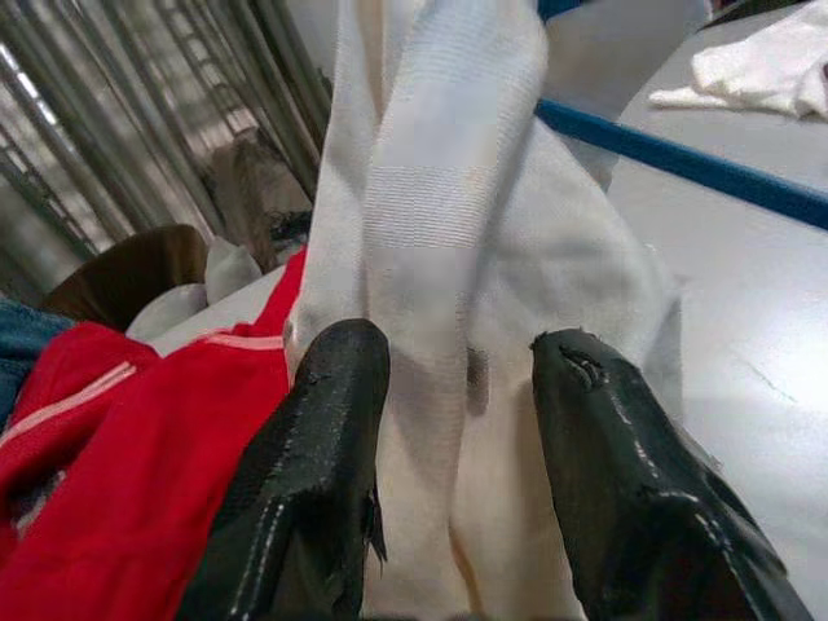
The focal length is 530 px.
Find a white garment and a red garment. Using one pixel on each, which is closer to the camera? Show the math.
White garment: pixel (463, 233), depth: about 10.1 cm
Red garment: pixel (148, 432), depth: about 24.7 cm
Comparison: 10.1 < 24.7
Closer: white garment
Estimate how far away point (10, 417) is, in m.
0.295
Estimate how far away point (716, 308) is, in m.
0.265
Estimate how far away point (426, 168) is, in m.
0.103
